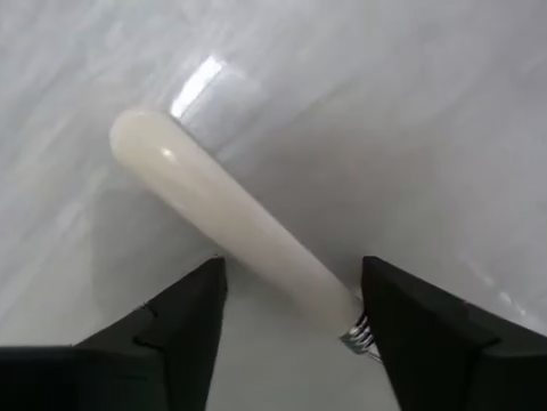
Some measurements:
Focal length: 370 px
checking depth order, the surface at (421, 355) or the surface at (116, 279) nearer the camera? the surface at (421, 355)
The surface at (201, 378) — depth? 8.0 centimetres
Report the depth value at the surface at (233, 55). 9.2 centimetres
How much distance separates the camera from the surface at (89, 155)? 9.7 centimetres
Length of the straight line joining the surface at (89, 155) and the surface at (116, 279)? 3.5 centimetres
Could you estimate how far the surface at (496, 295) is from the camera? 10.4 centimetres
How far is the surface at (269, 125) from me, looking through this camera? 9.6 centimetres
